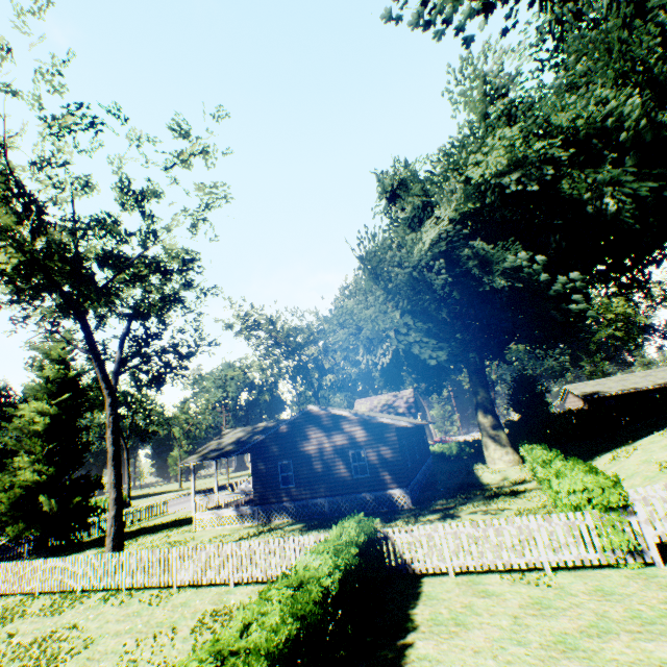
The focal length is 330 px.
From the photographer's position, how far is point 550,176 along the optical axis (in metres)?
18.3

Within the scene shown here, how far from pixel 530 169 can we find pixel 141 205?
20619 mm

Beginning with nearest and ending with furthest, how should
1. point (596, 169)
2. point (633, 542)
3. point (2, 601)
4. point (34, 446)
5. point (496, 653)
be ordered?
point (496, 653), point (633, 542), point (2, 601), point (596, 169), point (34, 446)

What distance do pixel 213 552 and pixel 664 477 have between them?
55.8 feet

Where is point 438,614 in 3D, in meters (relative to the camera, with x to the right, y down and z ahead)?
(2.48, 6.65, 7.89)

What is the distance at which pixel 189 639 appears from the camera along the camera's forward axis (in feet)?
28.5

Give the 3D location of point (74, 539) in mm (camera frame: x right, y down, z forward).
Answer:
(-18917, 15034, 24359)

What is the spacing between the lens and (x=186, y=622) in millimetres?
9633

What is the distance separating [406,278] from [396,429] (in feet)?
30.2

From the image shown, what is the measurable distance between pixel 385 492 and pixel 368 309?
15.1m

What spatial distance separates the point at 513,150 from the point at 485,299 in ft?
26.8

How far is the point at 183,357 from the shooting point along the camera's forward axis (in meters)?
21.8

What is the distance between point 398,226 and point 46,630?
2987 cm

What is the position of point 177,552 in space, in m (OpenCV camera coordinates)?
(-5.94, 8.37, 12.72)

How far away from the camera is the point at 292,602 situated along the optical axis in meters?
5.86

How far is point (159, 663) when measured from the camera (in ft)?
25.4

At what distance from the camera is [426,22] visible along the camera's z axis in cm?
670

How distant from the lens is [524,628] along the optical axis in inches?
269

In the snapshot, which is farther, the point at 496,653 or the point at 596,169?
the point at 596,169

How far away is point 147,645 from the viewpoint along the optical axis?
28.6 feet

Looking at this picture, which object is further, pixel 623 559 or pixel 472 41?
pixel 623 559

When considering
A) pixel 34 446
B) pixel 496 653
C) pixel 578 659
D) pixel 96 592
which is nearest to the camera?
pixel 578 659

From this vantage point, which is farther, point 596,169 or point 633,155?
point 596,169
